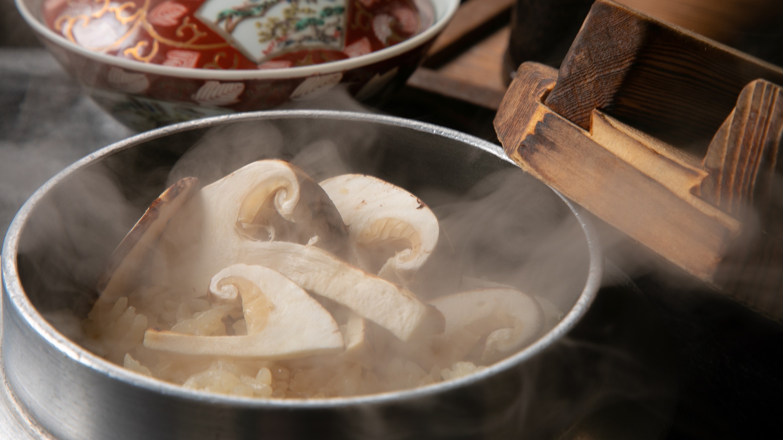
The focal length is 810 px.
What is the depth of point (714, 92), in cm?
18.4
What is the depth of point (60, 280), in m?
0.210
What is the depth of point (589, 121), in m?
0.190
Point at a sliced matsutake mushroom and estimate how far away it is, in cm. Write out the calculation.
Position in the image: (322, 282)
Opposite edges: (181, 259), (442, 318)
Size in the image = √((442 - 181)² + (318 - 259)²) = 268 px
Physical size ≈ 6.5 cm
Depth = focal length · physical size / size in the image = 810 · 6.5 / 268 = 19.6 cm
